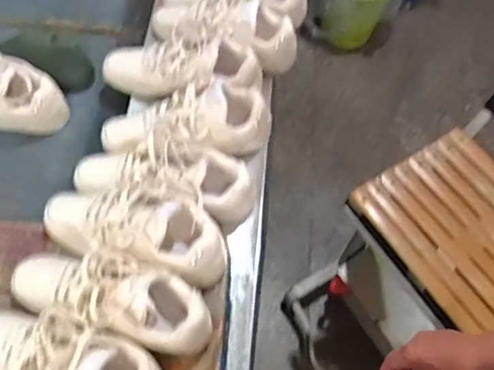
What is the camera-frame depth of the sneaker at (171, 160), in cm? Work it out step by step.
Opposite edges: (76, 165), (255, 203)
Physical size across the line of sight ≈ 26.5 cm
Apparent size = √((255 − 76)² + (203 − 165)²) = 183 px
Focal length ≈ 500 px
Distance = focal length × physical size ÷ apparent size = 500 × 26.5 ÷ 183 = 72.4 cm
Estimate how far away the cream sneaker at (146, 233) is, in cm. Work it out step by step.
Opposite edges: (45, 206), (227, 256)
Physical size across the line of sight ≈ 25.0 cm
Apparent size = √((227 − 45)² + (256 − 206)²) = 189 px
Distance = focal length × physical size ÷ apparent size = 500 × 25.0 ÷ 189 = 66.1 cm
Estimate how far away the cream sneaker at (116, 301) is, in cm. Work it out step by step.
Opposite edges: (15, 267), (212, 329)
Physical size across the line of sight ≈ 25.7 cm
Apparent size = √((212 − 15)² + (329 − 267)²) = 207 px
Distance = focal length × physical size ÷ apparent size = 500 × 25.7 ÷ 207 = 62.1 cm
